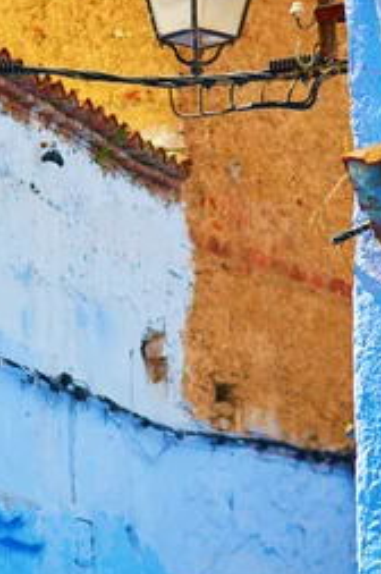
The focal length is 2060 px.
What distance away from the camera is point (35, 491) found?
11.3m

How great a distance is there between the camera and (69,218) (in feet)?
39.7

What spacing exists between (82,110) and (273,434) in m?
3.11

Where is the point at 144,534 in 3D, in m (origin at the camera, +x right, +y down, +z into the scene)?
(-0.28, 1.49, 12.44)

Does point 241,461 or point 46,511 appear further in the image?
point 241,461

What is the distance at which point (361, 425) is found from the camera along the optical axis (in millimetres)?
8279

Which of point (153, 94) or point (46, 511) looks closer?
point (46, 511)

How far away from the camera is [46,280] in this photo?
11745 millimetres

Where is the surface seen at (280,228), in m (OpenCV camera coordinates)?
(0.63, -0.41, 14.45)

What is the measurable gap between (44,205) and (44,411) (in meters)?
1.21

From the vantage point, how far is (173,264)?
13228mm

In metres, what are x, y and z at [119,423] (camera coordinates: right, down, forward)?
(-0.43, 0.81, 12.30)

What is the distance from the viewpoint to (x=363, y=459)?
8274mm

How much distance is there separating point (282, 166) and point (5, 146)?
3532 mm

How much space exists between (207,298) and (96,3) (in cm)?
216

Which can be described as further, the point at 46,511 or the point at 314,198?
the point at 314,198

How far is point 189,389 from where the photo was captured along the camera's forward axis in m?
13.2

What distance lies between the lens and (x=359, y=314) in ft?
27.6

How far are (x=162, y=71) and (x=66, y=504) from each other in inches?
130

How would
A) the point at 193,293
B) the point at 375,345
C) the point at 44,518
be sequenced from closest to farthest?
the point at 375,345, the point at 44,518, the point at 193,293

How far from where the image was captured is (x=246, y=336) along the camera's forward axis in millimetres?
13851

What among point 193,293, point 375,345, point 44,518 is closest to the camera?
point 375,345

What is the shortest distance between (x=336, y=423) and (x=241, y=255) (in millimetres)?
1531
